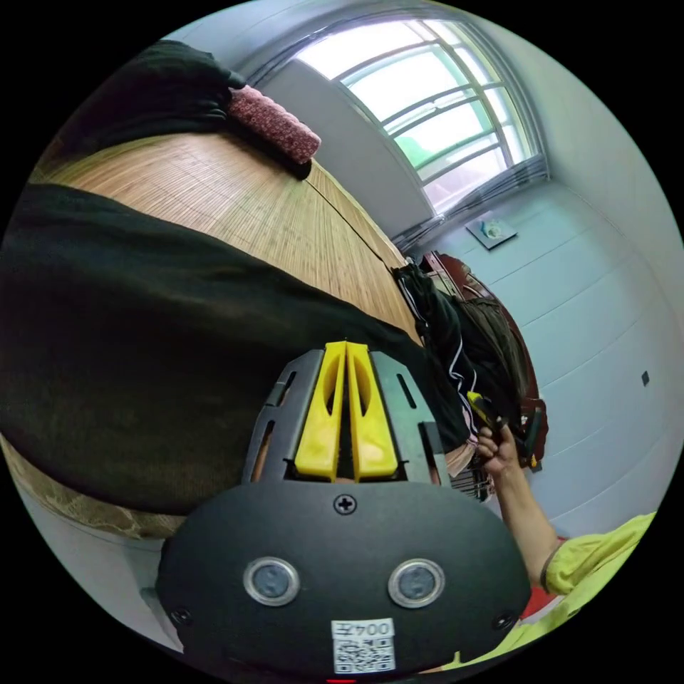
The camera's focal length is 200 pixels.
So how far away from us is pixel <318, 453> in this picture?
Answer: 6.5 cm
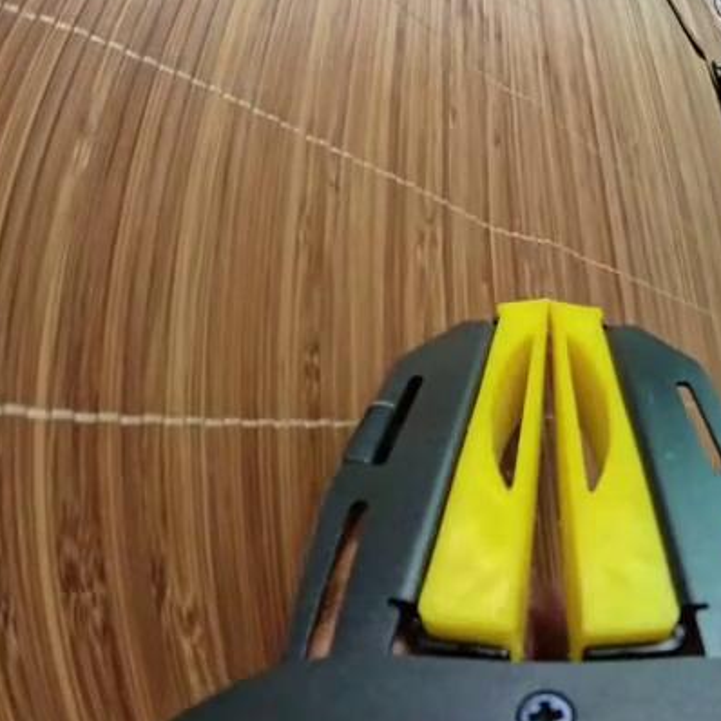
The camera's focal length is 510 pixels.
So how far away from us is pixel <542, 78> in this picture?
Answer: 21.7 cm
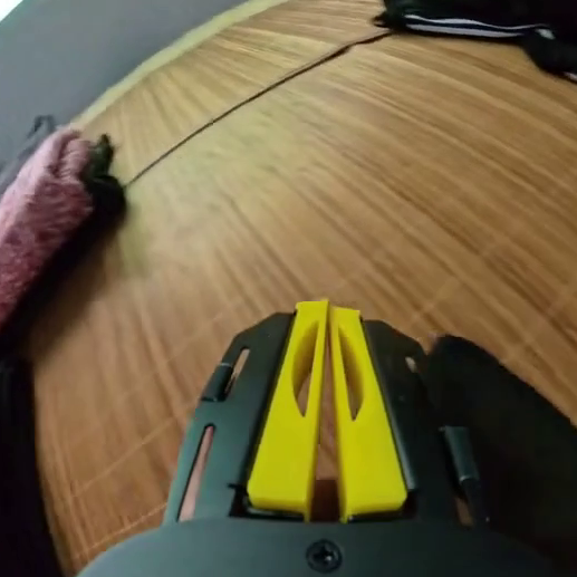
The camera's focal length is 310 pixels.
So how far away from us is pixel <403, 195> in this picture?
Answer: 27.4 cm
